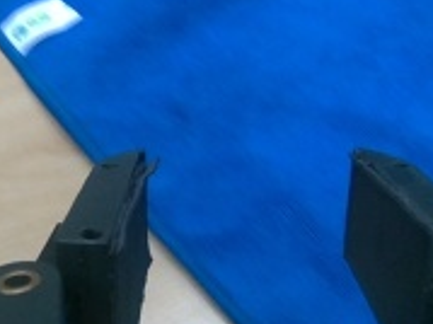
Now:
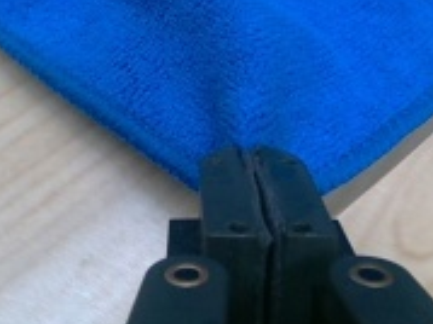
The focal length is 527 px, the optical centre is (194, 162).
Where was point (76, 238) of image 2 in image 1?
out of view
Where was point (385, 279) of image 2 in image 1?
on the gripper
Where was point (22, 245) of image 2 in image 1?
out of view
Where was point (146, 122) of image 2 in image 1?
out of view
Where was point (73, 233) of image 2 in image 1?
out of view
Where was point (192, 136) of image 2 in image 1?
out of view
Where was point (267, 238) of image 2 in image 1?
on the gripper
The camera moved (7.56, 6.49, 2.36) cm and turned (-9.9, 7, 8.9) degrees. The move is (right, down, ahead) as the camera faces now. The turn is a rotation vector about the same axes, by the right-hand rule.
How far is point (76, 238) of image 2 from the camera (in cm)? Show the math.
Same point in image 1: out of view, so can't triangulate
Estimated depth ≈ 12.9 cm
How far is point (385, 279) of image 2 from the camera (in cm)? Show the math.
Same point in image 1: it moves with the camera, so can't triangulate
Estimated depth ≈ 7.1 cm
